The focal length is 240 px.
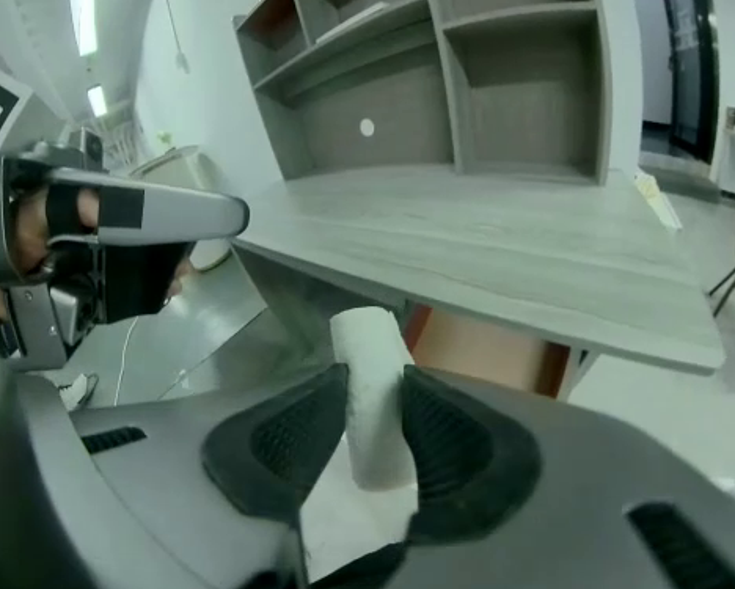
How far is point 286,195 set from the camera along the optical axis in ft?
1.87

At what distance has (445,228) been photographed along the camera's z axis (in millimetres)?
258

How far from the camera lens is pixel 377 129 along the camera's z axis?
0.54 m

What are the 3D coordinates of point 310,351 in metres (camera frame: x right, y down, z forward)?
(-0.266, 0.268, 1.102)

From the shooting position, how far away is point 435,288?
19.0 cm

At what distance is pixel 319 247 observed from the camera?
295 millimetres

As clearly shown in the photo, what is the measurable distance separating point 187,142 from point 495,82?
220.0 centimetres

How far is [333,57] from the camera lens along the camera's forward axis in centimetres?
43.0

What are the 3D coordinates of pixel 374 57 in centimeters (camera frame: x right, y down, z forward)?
(1.4, -55.6, 39.1)

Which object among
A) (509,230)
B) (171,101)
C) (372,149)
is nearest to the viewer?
(509,230)

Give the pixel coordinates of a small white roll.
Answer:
(365, 360)

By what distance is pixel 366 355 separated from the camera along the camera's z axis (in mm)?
119

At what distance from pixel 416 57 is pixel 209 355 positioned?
3.733 feet

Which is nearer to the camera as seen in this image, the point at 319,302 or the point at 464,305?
the point at 464,305

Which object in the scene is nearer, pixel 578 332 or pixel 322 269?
pixel 578 332

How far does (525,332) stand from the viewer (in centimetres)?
14.6

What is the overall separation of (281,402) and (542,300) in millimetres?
175

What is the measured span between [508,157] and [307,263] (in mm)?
461
